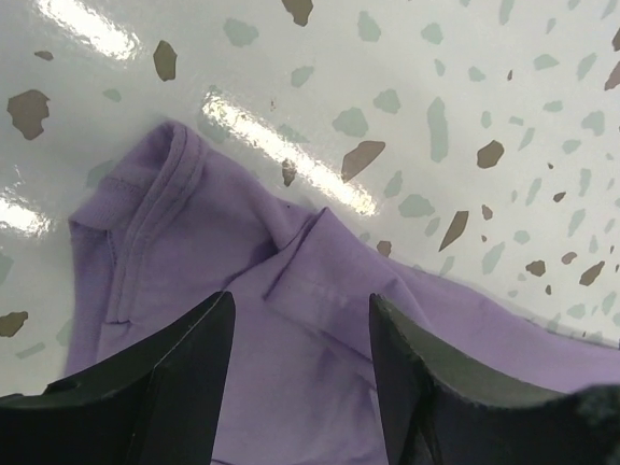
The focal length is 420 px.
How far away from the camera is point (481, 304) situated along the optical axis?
244 millimetres

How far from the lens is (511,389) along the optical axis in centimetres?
6.7

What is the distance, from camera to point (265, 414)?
22.0cm

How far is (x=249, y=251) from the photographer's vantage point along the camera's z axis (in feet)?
0.610

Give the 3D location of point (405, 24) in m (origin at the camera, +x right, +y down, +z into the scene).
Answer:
(0.043, -0.094, 0.188)

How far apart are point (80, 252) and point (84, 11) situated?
0.283 feet

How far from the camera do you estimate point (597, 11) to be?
226 millimetres

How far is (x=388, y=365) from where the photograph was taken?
109mm

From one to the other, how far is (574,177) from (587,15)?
0.300 feet

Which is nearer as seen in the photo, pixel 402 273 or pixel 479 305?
pixel 402 273

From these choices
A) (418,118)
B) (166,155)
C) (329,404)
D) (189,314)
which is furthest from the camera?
(329,404)

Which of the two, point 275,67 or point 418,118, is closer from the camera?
point 275,67

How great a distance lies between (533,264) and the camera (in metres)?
0.264

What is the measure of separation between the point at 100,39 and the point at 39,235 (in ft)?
0.248

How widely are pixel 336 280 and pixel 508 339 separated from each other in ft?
0.443

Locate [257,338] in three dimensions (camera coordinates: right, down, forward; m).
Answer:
(-0.025, 0.050, 0.200)

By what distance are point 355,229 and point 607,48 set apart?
0.186 metres

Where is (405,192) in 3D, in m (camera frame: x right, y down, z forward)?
(0.049, -0.021, 0.214)

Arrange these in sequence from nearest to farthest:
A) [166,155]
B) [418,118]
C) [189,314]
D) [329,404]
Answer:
[189,314]
[166,155]
[418,118]
[329,404]

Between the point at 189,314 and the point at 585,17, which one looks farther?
the point at 585,17

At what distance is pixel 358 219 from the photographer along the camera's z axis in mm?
208

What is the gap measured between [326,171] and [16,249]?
0.418 ft

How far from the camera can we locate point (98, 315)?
0.577 ft
